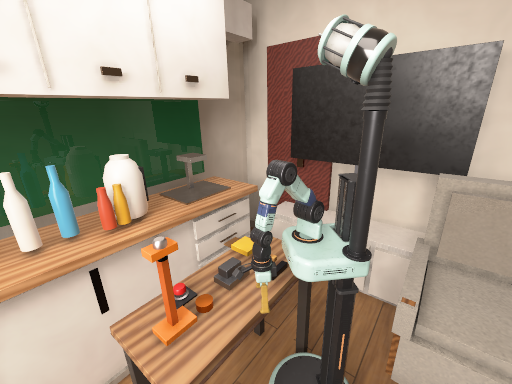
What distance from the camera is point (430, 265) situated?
156.7 cm

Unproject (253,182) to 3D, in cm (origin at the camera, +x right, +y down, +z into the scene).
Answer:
(-3.3, -12.4, 315.3)

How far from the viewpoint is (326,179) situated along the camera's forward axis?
7.874 feet

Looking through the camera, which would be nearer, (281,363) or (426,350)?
(426,350)

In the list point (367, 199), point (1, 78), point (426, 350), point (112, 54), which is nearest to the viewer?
point (367, 199)

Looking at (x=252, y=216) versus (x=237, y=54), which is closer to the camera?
(x=237, y=54)

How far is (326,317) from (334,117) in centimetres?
163.1

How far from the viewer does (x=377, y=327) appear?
177.1 centimetres

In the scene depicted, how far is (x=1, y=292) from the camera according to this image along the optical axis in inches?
36.75

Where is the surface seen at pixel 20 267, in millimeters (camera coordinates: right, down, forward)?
(-1040, 334, 1066)

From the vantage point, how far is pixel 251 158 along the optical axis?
306.3cm

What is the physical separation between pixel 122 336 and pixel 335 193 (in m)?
2.142

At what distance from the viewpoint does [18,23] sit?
0.999 m

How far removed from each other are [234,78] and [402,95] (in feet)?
5.567

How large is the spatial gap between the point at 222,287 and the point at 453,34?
7.193ft

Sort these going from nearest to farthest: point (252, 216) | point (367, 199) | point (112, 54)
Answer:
1. point (367, 199)
2. point (112, 54)
3. point (252, 216)

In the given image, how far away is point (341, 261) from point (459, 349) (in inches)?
33.48

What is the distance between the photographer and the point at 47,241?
127.7 cm

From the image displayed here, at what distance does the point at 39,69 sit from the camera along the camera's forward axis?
107.4cm

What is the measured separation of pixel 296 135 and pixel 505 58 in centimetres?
148.7

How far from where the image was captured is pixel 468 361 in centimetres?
104.8

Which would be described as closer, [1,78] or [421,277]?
[1,78]

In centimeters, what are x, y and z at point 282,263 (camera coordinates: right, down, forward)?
(13.0, 35.0, 118.1)
